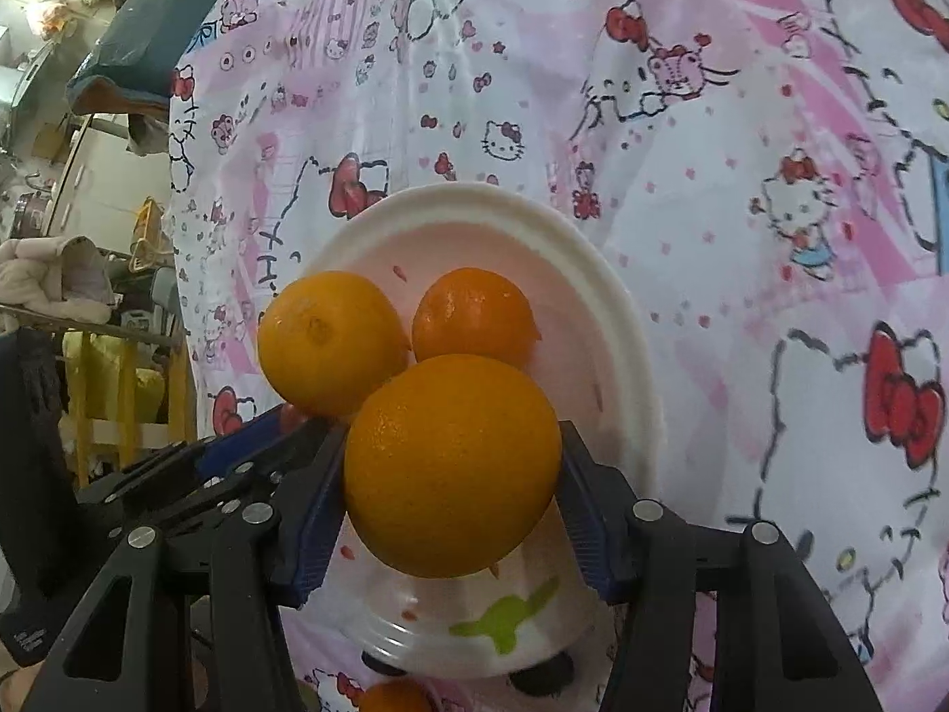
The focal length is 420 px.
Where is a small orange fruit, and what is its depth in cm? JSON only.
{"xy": [474, 310], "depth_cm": 13.2}
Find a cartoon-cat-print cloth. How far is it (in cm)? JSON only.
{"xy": [753, 80], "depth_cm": 9.6}
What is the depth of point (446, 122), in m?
0.177
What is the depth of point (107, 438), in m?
1.166
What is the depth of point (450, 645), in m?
0.125
